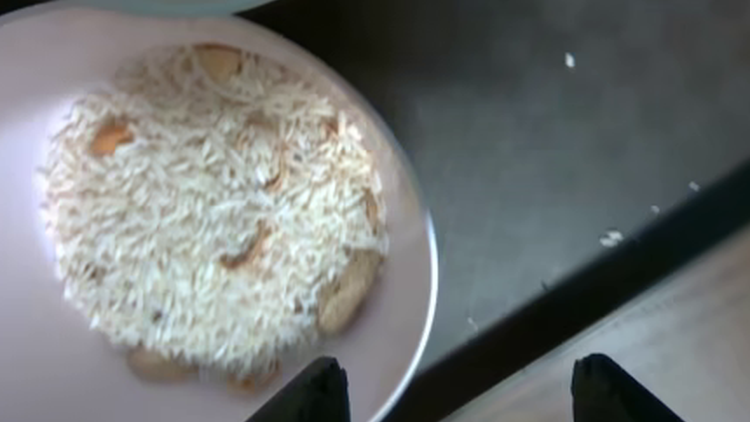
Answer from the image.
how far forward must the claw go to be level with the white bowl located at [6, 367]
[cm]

In the pointing direction, the distance still to close between the jaws and the white bowl located at [6, 367] is 2.9 centimetres.

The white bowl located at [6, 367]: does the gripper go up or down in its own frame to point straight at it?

To aim directly at the white bowl located at [6, 367], the end effector must shift, in its own frame, down.

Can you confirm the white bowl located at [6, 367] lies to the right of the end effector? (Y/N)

N.

